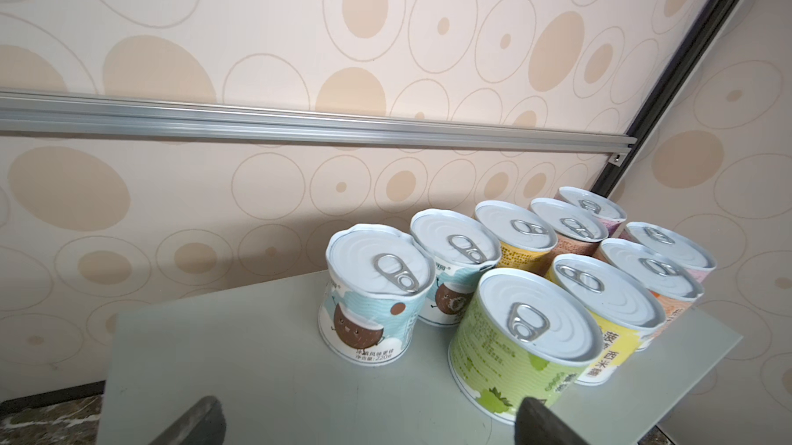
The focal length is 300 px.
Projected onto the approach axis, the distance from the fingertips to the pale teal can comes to eight centimetres.
